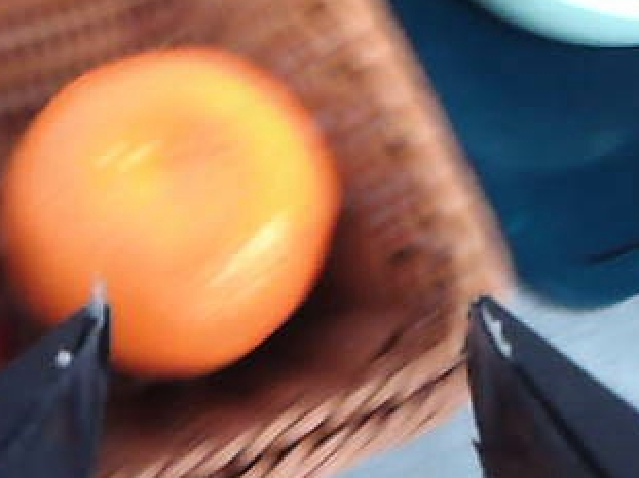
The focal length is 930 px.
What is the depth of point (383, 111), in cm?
22.7
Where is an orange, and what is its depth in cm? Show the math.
Position in the image: (173, 179)
Opposite edges: (34, 122), (306, 291)
Apparent size = sqrt((306 - 34)^2 + (291 - 122)^2) = 320 px
True size ≈ 7.5 cm
Depth = focal length * true size / apparent size = 930 * 7.5 / 320 = 21.8 cm
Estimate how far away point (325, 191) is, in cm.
22.0
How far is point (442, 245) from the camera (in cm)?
21.6
